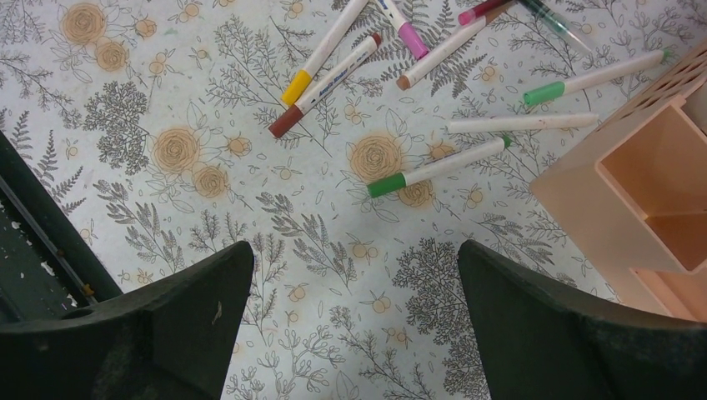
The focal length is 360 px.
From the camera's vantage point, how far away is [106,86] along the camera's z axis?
316 millimetres

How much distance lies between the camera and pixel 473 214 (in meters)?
0.298

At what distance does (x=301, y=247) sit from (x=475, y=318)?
19.2cm

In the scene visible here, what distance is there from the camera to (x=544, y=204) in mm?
295

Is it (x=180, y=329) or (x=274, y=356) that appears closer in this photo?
(x=180, y=329)

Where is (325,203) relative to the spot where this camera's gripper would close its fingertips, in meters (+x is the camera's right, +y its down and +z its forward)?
(-0.025, -0.019, 0.153)

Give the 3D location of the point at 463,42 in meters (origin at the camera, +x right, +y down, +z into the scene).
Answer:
(0.091, -0.138, 0.308)

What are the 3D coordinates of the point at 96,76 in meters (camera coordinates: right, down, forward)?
(-0.231, -0.114, 0.316)

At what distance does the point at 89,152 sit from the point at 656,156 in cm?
44.4

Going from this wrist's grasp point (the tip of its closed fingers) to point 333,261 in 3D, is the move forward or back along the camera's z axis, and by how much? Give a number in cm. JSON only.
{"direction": "forward", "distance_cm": 14.8}

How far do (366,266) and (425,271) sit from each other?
0.049m

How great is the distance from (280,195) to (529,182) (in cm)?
20.9

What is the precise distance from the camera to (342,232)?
300 millimetres

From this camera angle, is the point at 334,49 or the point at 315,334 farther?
the point at 334,49

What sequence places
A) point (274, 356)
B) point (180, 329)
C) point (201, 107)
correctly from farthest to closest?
point (201, 107) > point (274, 356) > point (180, 329)

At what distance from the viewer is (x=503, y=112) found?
0.306 meters

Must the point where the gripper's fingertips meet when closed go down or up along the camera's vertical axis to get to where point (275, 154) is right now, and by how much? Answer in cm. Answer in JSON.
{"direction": "up", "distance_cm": 6.0}

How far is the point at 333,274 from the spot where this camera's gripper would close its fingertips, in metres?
0.153

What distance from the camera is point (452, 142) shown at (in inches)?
11.98

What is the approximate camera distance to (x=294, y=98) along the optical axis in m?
0.305

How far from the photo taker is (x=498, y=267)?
0.355ft

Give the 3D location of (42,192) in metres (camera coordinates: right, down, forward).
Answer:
(-0.274, -0.011, 0.311)

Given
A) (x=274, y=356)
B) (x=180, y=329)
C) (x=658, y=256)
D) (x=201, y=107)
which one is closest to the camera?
(x=180, y=329)

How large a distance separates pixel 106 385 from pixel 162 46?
1.092ft

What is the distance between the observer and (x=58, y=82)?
0.316m

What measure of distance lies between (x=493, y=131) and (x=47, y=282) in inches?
15.59

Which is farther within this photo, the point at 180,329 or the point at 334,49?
the point at 334,49
